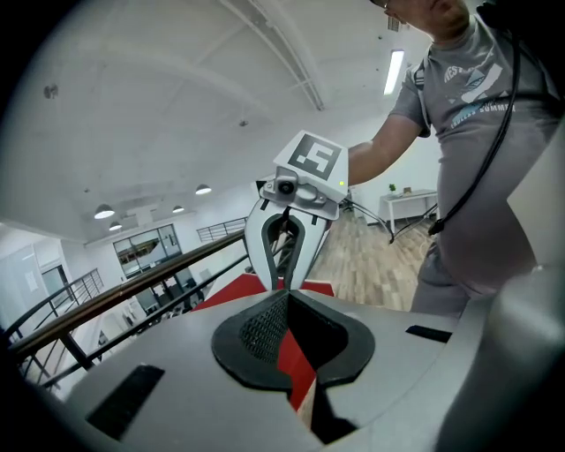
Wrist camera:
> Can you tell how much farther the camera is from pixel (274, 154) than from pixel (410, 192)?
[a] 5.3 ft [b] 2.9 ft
[a]
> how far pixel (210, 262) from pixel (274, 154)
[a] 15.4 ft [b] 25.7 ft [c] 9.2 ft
[b]
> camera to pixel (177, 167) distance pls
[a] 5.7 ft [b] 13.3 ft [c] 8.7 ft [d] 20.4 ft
[b]
